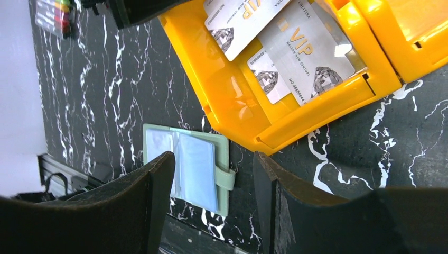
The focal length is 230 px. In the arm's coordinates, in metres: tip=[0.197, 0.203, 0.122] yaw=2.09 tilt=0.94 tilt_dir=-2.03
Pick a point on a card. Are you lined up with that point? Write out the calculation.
Card: at (238, 18)
Where the gripper would land if lowered vertically: (256, 141)
Error right in the image ≈ -0.031 m
Error up in the image ≈ 0.111 m
Image right, in the arm's axes = (cos(yaw), sin(yaw)) = (cos(2.09), sin(2.09)) = (-0.496, 0.868)
Image up, in the arm's axes = (-sin(yaw), cos(yaw)) = (-0.868, -0.496)
Move = error right * image right + error up * image up = -0.031 * (-0.496, 0.868) + 0.111 * (-0.868, -0.496) = (-0.081, -0.082) m
Target = tip + move = (0.197, 0.203) + (-0.081, -0.082) = (0.116, 0.121) m
Distance to move = sqrt((-0.081)^2 + (-0.082)^2) = 0.115 m
Lined up (within 0.02 m)? 0.115 >= 0.02, so no
